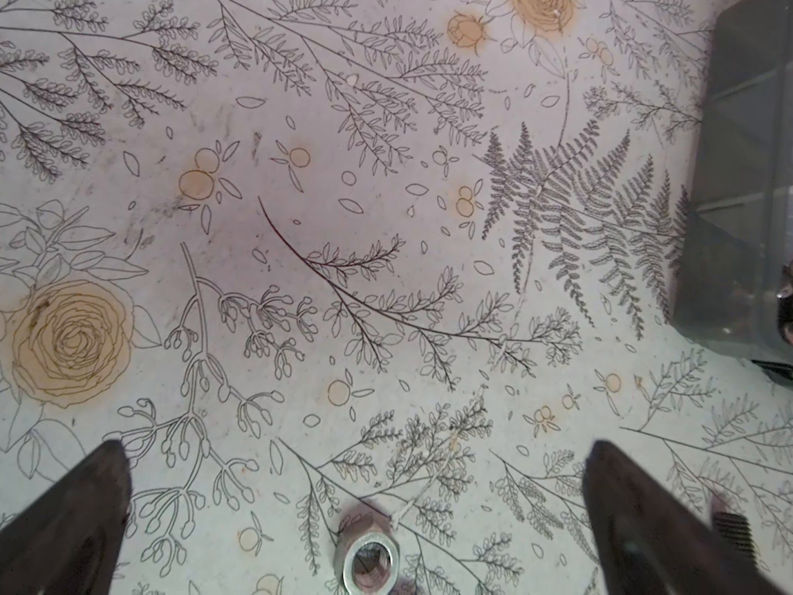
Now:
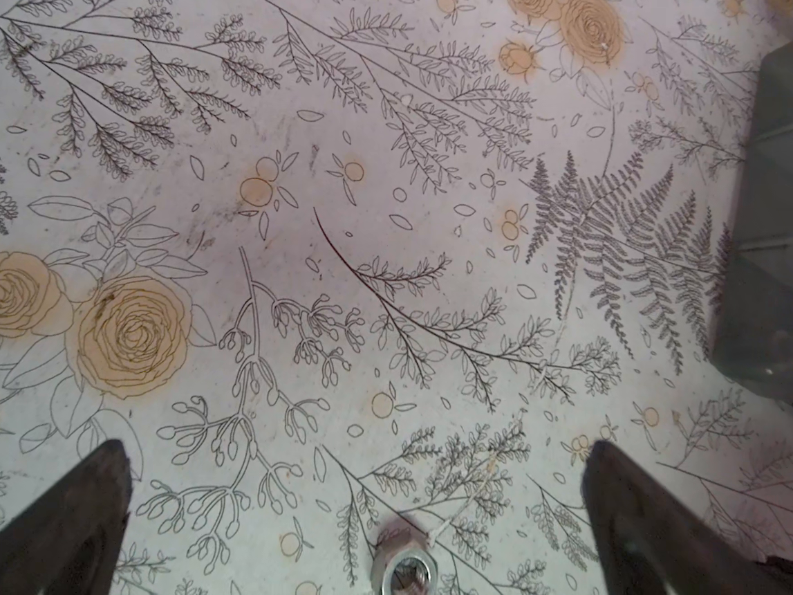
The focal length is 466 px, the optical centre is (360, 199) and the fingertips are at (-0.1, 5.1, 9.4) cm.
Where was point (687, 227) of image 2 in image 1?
[645, 192]
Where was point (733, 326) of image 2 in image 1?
[692, 287]
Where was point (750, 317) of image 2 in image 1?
[709, 277]
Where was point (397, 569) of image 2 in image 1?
[359, 553]
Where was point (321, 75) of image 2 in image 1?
[261, 59]
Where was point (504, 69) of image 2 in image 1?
[453, 42]
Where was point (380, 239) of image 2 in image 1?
[330, 224]
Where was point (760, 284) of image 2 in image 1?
[718, 244]
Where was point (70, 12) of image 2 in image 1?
out of view
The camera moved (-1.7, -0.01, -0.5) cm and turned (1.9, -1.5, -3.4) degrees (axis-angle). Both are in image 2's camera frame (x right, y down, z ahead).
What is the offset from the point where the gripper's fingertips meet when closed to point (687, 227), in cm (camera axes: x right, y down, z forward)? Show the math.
In image 1: (645, 192)
Lens distortion: small
Corrected for the turn = (645, 192) rotated by (-1.9, 1.5, 3.4) degrees = (662, 225)
Disparity in x = 662 - 687 = -25 px
Pixels from centre = 662 - 360 = 302 px
Depth = (focal length * move right - pixels from centre * move ahead) / disparity = (466 * (-1.7) - 302 * (-0.5)) / (-25) = (-792.2 - (-151)) / (-25) = -641.2 / (-25) = 25.6 cm
Right of the camera = (x - centre x) * depth / focal length = (687 - 360) * 25.6 / 466 = 18.0 cm
Down from the camera = (y - centre y) * depth / focal length = (227 - 199) * 25.6 / 466 = 1.5 cm
Offset = (right, down, depth) - fingertips = (18.0, 1.5, 25.6) - (-0.1, 5.1, 9.4) = (18.1, -3.6, 16.2) cm
Between the fingers? no
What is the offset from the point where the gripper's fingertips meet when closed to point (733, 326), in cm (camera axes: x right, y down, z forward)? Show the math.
In image 1: (692, 287)
Lens distortion: small
Corrected for the turn = (692, 287) rotated by (-1.9, 1.5, 3.4) degrees = (707, 325)
Disparity in x = 707 - 733 = -26 px
Pixels from centre = 707 - 360 = 347 px
Depth = (focal length * move right - pixels from centre * move ahead) / disparity = (466 * (-1.7) - 347 * (-0.5)) / (-26) = (-792.2 - (-173.5)) / (-26) = -618.7 / (-26) = 23.8 cm
Right of the camera ≈ 19.1 cm
Down from the camera ≈ 6.0 cm
Offset = (right, down, depth) - fingertips = (19.1, 6.0, 23.8) - (-0.1, 5.1, 9.4) = (19.2, 0.9, 14.4) cm
Between the fingers? no
